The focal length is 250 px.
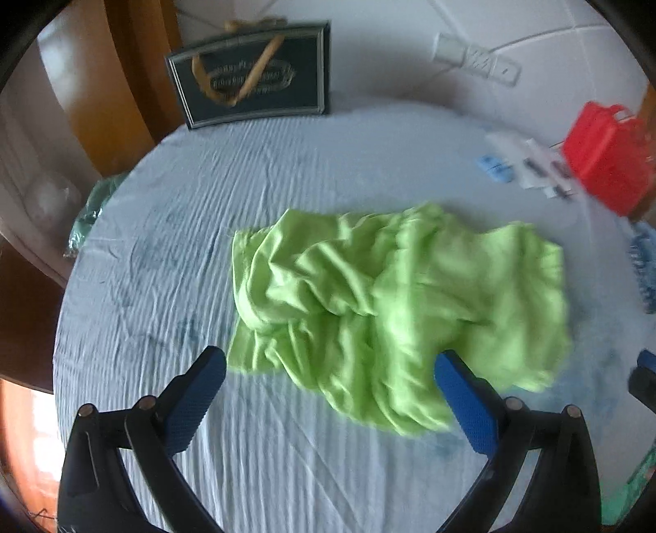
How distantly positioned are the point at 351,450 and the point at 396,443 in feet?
0.13

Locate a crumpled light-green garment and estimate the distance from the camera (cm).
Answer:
[393, 303], 21.1 cm

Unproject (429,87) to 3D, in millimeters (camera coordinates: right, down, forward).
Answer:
(252, -474, 452)

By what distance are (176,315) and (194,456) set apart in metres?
0.15

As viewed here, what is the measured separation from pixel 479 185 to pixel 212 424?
45.0 cm

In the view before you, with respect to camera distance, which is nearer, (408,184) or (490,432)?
(490,432)

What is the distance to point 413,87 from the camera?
460 mm

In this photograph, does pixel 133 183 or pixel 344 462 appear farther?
pixel 133 183

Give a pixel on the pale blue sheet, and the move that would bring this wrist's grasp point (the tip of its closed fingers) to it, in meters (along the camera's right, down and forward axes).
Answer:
[163, 267], offset (-0.195, -0.048, 0.123)

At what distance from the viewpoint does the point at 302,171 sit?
0.32 metres

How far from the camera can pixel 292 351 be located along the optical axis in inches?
8.08

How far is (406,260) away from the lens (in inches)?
8.76

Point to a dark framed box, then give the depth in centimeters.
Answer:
(254,78), 27.4 centimeters

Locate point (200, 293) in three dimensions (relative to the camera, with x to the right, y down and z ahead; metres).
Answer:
(-0.133, 0.016, 0.239)

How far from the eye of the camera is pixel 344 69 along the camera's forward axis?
0.42 meters

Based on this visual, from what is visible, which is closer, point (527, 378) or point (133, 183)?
point (527, 378)

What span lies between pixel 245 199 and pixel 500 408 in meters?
0.32

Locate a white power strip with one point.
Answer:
[475,57]

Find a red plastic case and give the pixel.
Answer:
[606, 156]

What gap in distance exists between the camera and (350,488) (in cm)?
15.8

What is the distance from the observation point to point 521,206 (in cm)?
30.1

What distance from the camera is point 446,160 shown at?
13.25 inches
